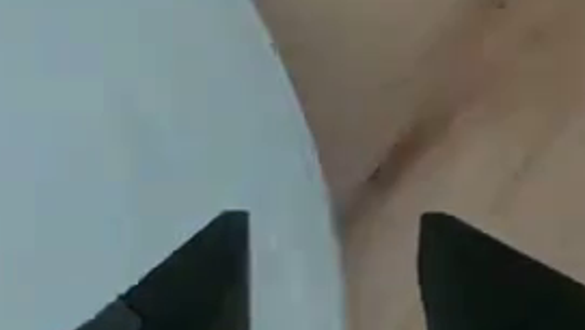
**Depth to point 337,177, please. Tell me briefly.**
Roughly 147 mm.

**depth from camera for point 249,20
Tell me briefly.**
Estimated at 126 mm.

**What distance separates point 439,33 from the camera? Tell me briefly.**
About 136 mm.

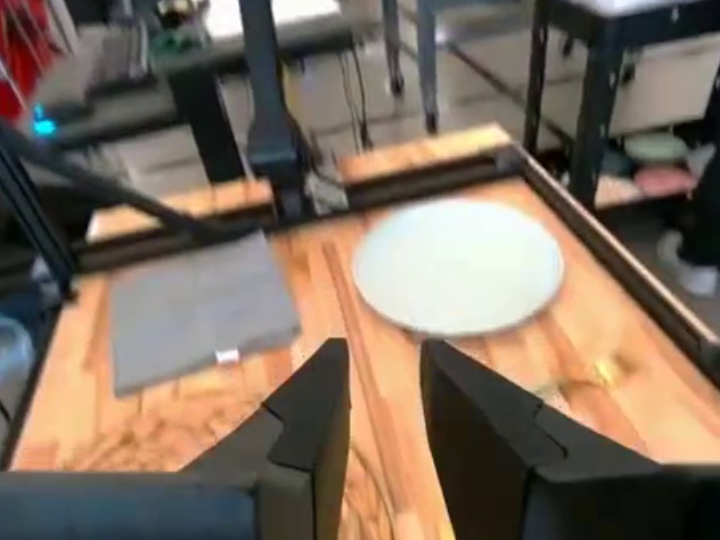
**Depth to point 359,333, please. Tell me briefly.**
Roughly 624 mm.

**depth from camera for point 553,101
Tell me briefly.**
Estimated at 2505 mm.

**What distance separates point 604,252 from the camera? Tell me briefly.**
About 672 mm.

